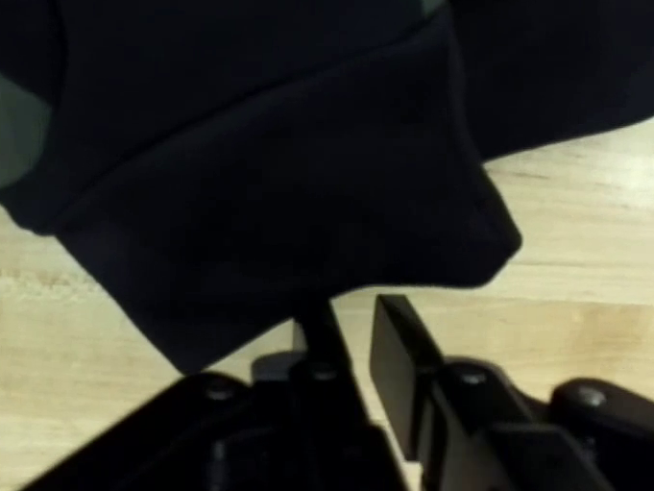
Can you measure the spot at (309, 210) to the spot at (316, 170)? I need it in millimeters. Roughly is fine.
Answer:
10 millimeters
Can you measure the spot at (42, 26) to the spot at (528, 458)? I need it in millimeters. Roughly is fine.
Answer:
106 millimeters
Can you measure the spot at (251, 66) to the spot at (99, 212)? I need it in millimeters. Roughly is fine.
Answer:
47 millimeters
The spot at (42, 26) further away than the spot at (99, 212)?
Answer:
no
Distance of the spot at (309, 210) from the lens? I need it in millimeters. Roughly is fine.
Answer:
152 millimeters
